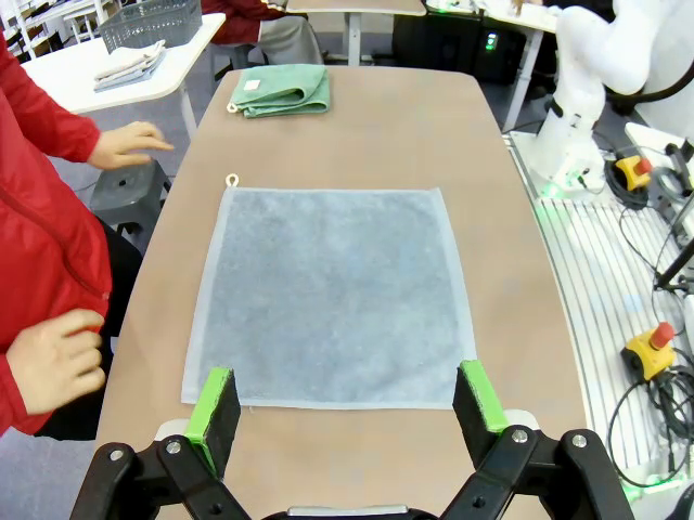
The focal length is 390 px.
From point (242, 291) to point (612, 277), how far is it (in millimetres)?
714

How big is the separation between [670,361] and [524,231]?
0.377 meters

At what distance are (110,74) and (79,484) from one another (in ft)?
4.564

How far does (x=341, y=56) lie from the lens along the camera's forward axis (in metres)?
2.348

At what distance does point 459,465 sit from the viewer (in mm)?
379

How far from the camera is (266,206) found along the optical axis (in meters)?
0.587

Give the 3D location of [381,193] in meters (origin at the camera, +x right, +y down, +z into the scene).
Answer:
(0.056, -0.117, 0.606)

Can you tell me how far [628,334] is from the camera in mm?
617

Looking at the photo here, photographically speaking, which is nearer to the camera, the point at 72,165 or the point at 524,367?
the point at 524,367

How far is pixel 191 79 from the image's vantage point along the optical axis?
2502 mm

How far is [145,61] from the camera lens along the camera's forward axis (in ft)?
2.767

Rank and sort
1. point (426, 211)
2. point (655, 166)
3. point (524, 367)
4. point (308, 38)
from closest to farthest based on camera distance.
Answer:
point (524, 367), point (426, 211), point (655, 166), point (308, 38)

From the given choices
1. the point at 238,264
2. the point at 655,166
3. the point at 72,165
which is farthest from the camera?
the point at 72,165

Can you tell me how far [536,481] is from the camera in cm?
9.0

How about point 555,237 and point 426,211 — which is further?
point 555,237

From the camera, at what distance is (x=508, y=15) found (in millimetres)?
1461

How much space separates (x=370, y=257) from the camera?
536 mm

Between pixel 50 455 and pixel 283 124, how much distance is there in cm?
149.5

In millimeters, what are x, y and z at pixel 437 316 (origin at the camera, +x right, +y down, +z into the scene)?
(116, 62, 485)

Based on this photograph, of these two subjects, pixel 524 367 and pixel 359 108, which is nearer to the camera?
pixel 524 367

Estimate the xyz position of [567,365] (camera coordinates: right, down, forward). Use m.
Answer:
(0.287, 0.126, 0.442)

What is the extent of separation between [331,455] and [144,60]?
101.5cm

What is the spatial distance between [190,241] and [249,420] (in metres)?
0.281
